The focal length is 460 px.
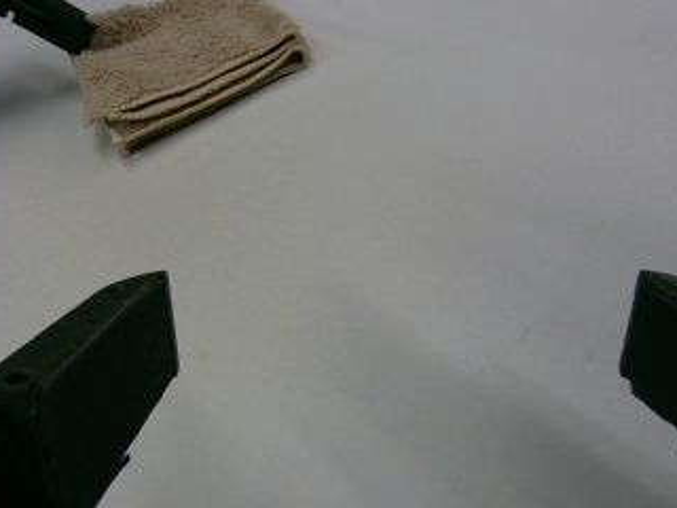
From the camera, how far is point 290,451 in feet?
0.445

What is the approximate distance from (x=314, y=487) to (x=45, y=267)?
0.536ft

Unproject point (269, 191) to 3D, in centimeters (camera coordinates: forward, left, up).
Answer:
(21.1, 3.1, 2.8)

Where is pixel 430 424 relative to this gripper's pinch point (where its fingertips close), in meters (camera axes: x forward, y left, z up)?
(0.019, -0.014, -0.041)

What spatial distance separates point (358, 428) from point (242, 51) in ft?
0.735

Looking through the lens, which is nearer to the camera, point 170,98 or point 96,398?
point 96,398

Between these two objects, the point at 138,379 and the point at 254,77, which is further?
the point at 254,77

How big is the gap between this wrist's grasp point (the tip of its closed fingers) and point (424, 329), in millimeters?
45

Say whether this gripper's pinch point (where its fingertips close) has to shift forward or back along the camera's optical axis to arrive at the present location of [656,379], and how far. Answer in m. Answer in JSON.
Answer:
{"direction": "back", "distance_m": 0.031}

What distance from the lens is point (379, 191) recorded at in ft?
0.640

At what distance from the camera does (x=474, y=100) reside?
219 mm

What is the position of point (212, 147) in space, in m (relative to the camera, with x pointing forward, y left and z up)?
(0.244, 0.066, 0.056)

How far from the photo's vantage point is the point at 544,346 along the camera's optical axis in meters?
0.138

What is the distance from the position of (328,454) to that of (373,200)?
10.2cm

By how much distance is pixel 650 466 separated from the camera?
0.113 m

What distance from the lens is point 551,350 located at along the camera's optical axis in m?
0.137

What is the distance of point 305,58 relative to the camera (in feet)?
0.895

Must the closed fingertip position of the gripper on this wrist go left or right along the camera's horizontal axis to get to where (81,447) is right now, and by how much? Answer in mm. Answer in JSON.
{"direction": "left", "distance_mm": 49}

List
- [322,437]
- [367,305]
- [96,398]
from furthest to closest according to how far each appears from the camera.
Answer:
[367,305] → [322,437] → [96,398]

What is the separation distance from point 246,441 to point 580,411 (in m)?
0.098

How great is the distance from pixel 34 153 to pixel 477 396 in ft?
0.939

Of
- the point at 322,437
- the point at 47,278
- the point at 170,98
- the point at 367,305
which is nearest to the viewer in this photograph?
the point at 322,437

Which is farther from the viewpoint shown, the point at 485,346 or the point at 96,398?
the point at 485,346

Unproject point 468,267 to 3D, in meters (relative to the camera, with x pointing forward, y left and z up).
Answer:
(0.162, -0.046, -0.005)

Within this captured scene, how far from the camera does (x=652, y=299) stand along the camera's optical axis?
0.260 feet

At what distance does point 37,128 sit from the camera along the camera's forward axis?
0.986 feet

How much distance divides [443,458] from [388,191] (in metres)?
0.108
